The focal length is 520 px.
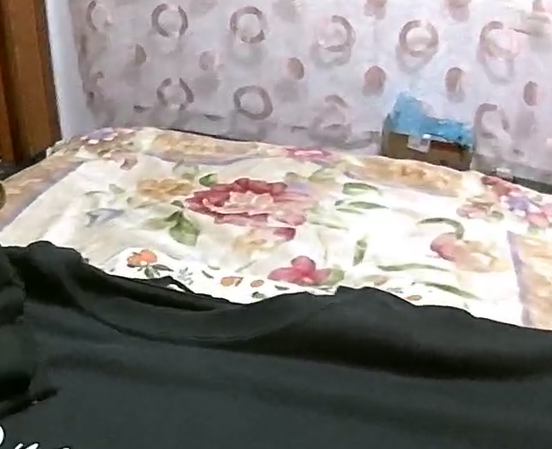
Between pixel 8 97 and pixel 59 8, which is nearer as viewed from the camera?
pixel 8 97

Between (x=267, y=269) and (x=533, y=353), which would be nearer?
(x=533, y=353)

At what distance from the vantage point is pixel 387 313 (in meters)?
0.294

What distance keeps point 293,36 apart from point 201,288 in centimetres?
143.5

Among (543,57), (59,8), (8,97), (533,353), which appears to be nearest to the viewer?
(533,353)

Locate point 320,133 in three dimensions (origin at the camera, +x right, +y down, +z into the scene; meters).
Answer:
(0.174, -0.347, 2.000)

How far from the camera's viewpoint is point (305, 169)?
49.29 inches

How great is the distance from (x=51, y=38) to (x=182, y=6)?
556 millimetres

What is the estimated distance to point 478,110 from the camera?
5.901ft

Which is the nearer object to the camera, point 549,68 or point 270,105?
point 549,68

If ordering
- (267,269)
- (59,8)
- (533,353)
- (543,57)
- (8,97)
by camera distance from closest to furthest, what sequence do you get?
(533,353)
(267,269)
(8,97)
(543,57)
(59,8)

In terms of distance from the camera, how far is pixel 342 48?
6.068 ft

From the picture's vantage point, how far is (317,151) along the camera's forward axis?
134.4cm

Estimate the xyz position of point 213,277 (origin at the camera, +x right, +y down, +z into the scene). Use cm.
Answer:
(-8.4, 7.1, 70.7)

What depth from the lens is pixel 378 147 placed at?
6.449ft

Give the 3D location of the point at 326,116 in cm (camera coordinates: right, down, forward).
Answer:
(19.6, -41.1, 196.7)

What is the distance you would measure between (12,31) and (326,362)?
48.95 inches

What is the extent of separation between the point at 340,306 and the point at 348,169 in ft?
3.243

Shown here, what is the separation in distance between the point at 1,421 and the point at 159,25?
1946 mm

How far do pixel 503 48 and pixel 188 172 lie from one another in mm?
1238

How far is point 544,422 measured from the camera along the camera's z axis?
0.241 metres

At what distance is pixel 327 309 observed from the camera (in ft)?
0.967

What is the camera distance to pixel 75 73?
208.4cm
